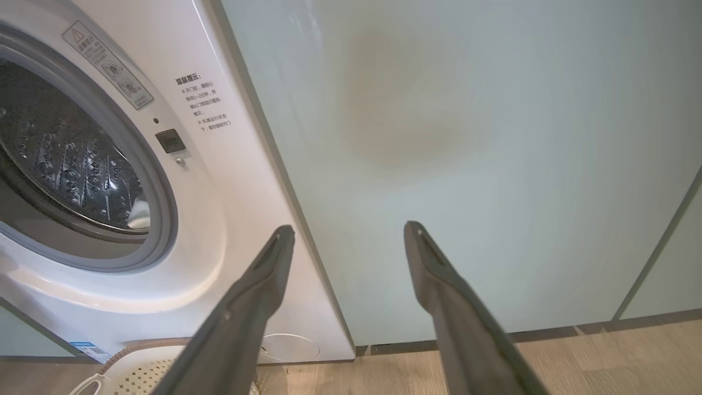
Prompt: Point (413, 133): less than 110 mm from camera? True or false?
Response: False.

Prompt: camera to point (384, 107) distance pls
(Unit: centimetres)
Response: 22.3 cm.

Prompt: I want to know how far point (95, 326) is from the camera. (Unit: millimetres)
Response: 471 mm.

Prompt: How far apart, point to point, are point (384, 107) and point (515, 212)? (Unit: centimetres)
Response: 18.3 cm.

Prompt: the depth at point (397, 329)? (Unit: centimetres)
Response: 41.6 cm.

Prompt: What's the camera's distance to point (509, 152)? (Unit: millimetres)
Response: 243 mm.

